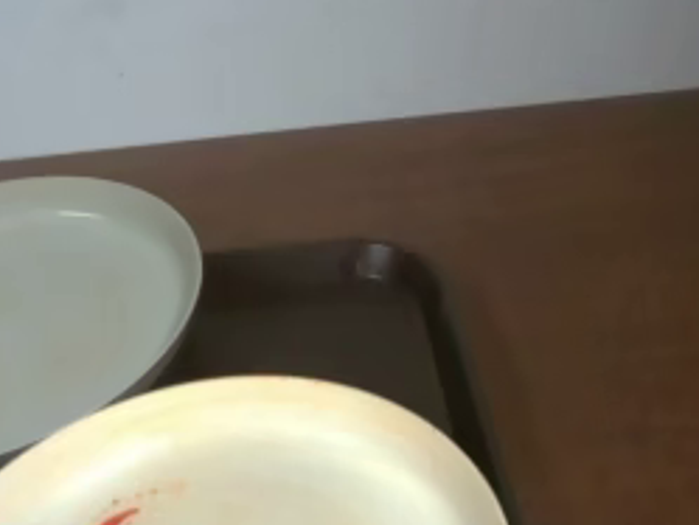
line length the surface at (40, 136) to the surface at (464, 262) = 32.2cm
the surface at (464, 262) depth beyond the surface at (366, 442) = 13.4cm
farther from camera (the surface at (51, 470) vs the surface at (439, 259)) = the surface at (439, 259)
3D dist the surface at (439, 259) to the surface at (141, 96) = 26.0cm
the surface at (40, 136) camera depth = 62.6cm
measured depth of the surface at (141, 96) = 61.9cm
